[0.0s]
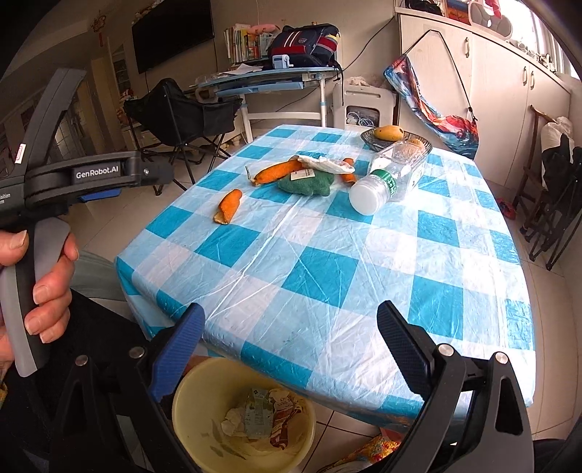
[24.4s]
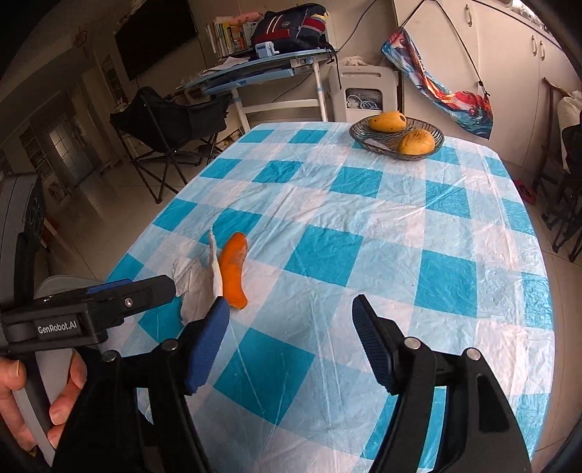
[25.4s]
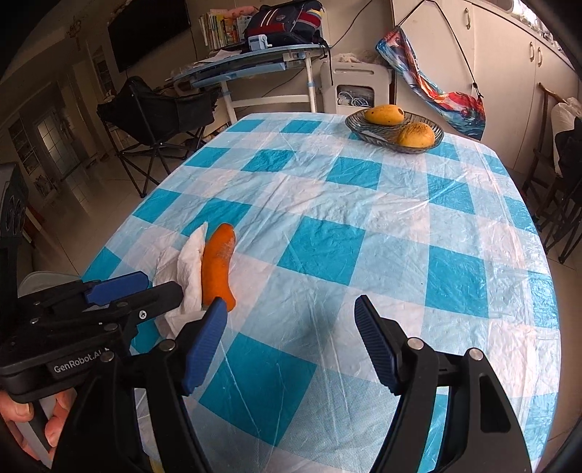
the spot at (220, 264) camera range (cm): 15.0
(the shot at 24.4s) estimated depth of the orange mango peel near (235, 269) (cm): 17.7
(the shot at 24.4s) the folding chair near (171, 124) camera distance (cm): 77.0
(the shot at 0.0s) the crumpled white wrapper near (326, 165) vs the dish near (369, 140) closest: crumpled white wrapper
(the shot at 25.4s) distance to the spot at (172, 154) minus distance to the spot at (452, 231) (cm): 123.9
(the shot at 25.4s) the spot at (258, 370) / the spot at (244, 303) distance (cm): 4.7
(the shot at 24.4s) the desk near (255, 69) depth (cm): 84.2
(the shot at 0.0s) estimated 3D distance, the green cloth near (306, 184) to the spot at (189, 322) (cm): 22.4
